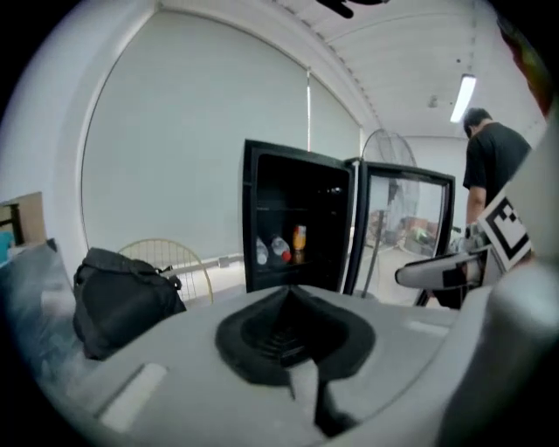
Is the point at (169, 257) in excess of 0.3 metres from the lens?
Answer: yes
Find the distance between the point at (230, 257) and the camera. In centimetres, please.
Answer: 97.3 centimetres
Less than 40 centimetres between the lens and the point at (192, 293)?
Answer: no
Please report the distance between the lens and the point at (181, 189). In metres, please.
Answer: 0.683 metres
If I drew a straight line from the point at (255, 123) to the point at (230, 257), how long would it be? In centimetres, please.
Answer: 110.0 centimetres
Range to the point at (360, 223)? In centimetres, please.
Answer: 43.1 centimetres
